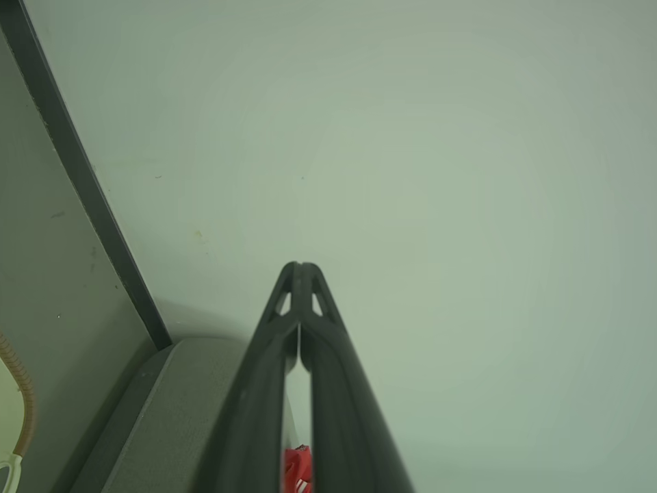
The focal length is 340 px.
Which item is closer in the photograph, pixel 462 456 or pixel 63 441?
pixel 63 441

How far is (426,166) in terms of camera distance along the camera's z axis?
1.841 feet

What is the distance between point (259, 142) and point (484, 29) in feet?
1.157

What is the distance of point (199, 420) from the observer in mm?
573

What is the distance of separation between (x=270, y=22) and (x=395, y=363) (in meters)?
0.736

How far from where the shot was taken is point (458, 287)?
686 millimetres

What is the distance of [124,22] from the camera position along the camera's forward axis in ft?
1.502

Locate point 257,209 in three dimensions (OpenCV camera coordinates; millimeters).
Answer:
(-131, -68, 614)

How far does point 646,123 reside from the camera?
0.509 meters

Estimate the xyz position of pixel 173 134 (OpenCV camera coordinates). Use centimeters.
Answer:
(-26.1, -19.0, 54.4)

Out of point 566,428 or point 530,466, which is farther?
point 530,466

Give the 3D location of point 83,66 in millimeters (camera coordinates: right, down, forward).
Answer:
(-387, -287, 489)

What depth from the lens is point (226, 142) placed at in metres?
0.550

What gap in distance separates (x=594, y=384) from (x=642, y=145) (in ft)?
1.872

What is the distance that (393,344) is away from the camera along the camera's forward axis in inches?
30.77

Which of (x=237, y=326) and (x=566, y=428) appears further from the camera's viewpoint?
(x=566, y=428)

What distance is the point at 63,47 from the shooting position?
1.558 ft

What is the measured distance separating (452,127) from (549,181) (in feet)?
0.621

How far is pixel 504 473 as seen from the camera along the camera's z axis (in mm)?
1053

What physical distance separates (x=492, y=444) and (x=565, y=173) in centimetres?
81.3

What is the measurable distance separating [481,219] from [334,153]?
28.4 cm

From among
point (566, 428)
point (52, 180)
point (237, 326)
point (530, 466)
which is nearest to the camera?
point (52, 180)

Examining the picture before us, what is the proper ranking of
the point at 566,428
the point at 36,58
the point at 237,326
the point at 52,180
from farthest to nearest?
the point at 566,428
the point at 237,326
the point at 52,180
the point at 36,58
